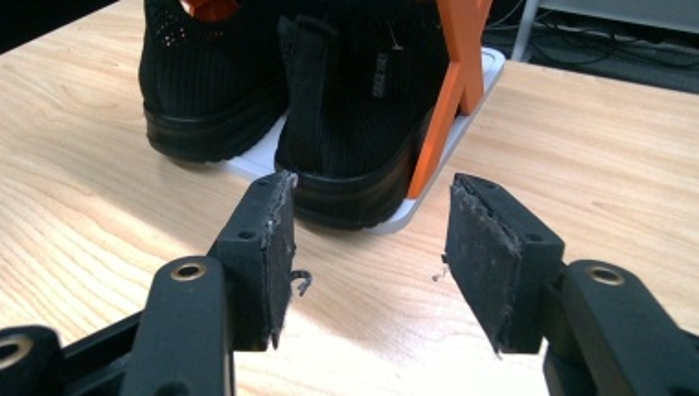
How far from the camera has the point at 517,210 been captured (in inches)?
3.39

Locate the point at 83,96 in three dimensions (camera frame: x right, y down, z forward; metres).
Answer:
(-0.282, -0.107, 0.412)

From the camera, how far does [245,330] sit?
3.13 inches

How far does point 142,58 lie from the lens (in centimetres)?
26.4

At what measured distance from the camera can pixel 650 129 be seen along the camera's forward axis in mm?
326

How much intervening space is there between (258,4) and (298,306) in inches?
8.36

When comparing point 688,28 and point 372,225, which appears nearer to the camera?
point 372,225

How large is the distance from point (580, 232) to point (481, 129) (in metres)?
0.117

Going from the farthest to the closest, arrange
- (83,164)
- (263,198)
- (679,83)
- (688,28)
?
1. (679,83)
2. (688,28)
3. (83,164)
4. (263,198)

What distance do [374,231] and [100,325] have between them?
0.576 ft

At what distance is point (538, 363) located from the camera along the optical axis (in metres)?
0.207

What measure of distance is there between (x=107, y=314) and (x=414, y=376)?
0.600 ft

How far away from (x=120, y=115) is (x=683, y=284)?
462 millimetres

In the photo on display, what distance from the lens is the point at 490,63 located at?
1.287 feet

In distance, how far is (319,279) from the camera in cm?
24.7

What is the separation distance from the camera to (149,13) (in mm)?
246

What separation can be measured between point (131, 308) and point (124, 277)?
0.026 meters

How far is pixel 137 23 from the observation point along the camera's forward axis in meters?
0.535

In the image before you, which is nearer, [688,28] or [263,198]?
[263,198]

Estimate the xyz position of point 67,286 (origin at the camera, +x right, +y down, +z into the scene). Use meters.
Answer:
(-0.182, 0.057, 0.252)

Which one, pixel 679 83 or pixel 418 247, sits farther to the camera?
pixel 679 83

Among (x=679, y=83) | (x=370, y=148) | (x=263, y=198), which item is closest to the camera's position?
(x=263, y=198)

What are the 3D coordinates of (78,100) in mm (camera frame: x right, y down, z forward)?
(-285, -103, 409)
